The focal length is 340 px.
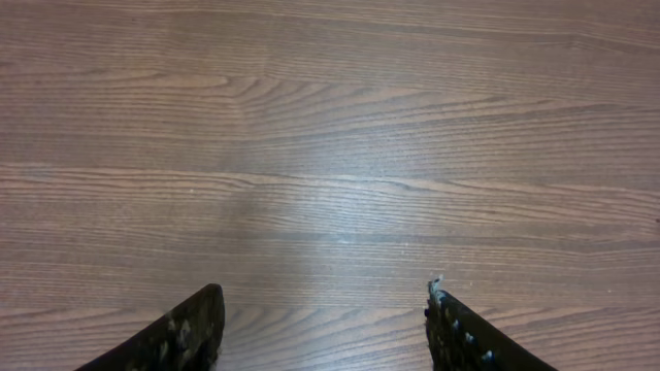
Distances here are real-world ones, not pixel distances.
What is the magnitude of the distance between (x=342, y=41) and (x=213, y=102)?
0.614 ft

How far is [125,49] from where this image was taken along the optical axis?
1.368ft

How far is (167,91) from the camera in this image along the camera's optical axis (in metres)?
0.416

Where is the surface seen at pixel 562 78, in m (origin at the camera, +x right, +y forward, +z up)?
(0.331, 0.475, 0.154)

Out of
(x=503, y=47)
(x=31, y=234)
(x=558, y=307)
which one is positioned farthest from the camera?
(x=503, y=47)

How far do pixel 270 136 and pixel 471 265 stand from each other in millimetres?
306

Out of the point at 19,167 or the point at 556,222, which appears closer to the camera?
the point at 19,167

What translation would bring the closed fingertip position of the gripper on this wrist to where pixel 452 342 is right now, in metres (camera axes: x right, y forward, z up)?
(0.029, -0.017, -0.003)

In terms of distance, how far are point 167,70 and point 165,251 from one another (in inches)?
8.88

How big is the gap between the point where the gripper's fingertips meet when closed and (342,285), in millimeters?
330

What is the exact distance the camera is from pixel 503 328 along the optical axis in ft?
1.402

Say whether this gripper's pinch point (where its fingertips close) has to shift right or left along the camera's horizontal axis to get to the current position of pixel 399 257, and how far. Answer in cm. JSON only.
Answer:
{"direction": "right", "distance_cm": 8.7}

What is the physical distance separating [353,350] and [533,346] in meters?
0.236

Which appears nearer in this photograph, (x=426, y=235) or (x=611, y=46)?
(x=426, y=235)

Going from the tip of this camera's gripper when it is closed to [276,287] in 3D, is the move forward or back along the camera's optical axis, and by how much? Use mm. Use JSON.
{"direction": "forward", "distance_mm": 309}

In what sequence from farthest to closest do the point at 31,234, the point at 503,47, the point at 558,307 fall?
1. the point at 503,47
2. the point at 558,307
3. the point at 31,234

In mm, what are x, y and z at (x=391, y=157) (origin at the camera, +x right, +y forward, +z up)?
(78, 436, 38)

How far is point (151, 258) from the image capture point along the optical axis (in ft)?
1.291

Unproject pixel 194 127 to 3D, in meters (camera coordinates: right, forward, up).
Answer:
(-0.170, 0.415, 0.073)

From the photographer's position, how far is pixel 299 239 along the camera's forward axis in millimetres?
413

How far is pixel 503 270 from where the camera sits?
435mm

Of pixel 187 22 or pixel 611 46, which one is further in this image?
pixel 611 46

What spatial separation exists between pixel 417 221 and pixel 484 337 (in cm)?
37.3

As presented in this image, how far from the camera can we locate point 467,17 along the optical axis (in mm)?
470

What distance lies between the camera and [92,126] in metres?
0.403

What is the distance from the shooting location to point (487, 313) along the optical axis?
1.401 ft

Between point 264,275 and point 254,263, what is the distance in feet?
0.064
